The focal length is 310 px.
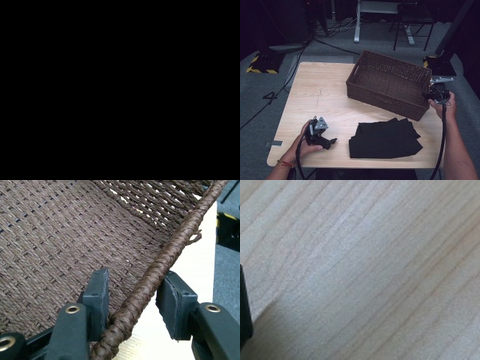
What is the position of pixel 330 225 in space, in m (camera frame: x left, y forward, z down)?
(0.011, 0.115, -0.016)

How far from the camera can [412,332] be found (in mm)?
96

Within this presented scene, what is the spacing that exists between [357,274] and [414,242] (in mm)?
24

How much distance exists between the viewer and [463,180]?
0.121 metres

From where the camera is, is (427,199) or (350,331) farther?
(427,199)

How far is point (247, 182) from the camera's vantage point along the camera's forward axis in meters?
0.126

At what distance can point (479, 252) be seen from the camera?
0.352 ft

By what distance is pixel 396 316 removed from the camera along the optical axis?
0.323ft

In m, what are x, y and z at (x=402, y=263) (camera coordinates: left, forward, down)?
(-0.015, 0.107, -0.002)

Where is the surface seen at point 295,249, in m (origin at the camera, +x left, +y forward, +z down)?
(0.023, 0.111, -0.007)

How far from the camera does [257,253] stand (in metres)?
0.111

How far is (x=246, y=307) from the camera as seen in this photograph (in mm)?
83

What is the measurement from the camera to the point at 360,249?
0.110 meters

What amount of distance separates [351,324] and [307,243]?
0.112 ft

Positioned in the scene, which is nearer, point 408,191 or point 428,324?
point 428,324

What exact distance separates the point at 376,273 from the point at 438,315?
0.025 m

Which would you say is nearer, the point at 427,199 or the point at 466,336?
the point at 466,336

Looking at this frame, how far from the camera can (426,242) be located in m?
0.110

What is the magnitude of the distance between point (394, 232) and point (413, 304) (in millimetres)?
28
